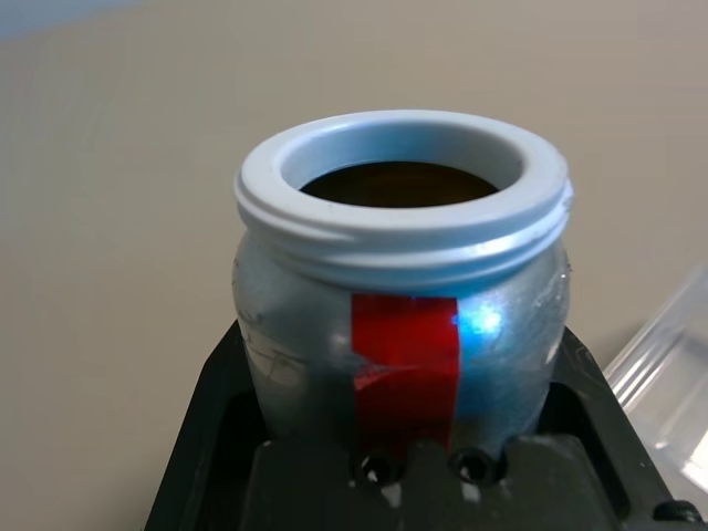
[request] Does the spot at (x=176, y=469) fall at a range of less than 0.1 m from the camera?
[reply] yep
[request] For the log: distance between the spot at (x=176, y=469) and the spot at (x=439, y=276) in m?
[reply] Best guess: 0.051 m.
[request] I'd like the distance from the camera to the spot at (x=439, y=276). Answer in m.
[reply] About 0.061 m from the camera.
